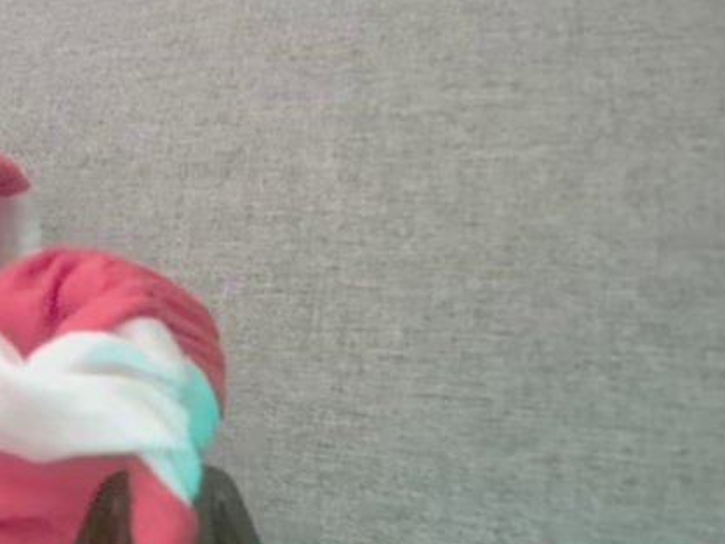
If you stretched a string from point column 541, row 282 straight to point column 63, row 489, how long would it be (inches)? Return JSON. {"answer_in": 4}
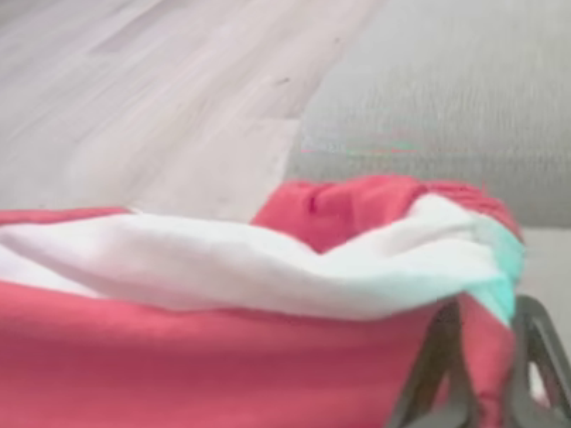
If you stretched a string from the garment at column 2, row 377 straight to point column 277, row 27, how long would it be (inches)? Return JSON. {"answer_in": 63}
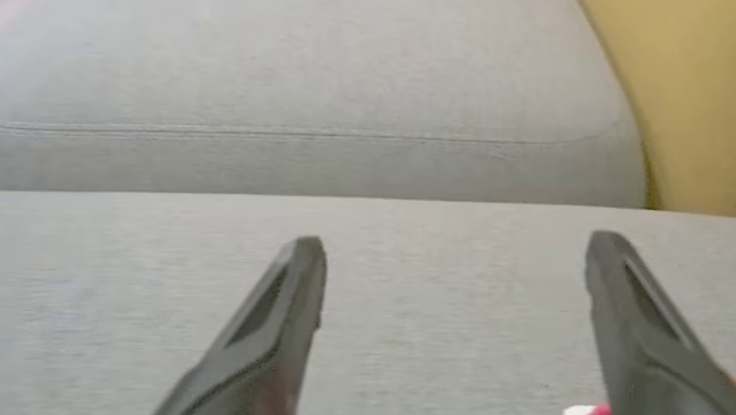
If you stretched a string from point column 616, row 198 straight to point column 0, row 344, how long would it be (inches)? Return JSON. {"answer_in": 16}
